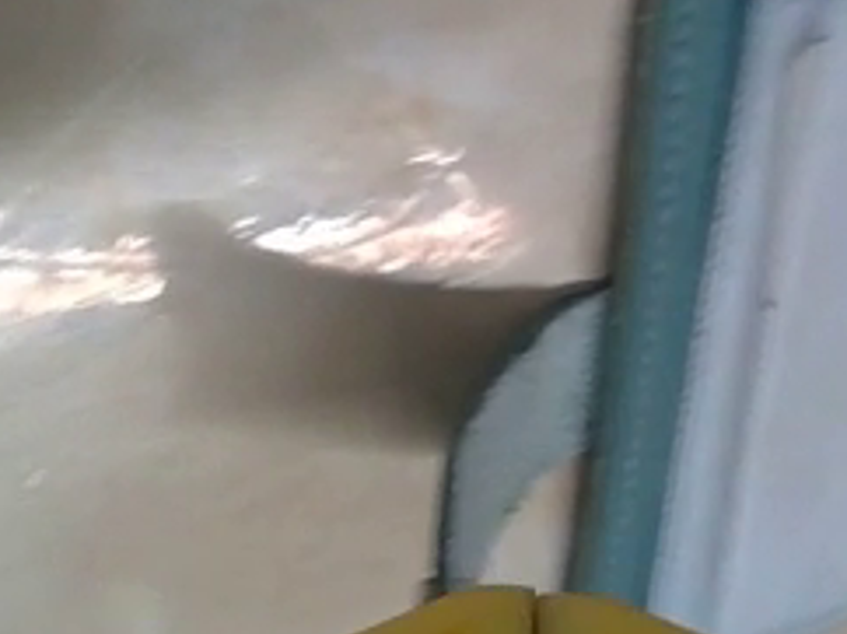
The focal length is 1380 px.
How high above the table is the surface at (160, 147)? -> approximately 0.000 m
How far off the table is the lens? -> approximately 0.109 m
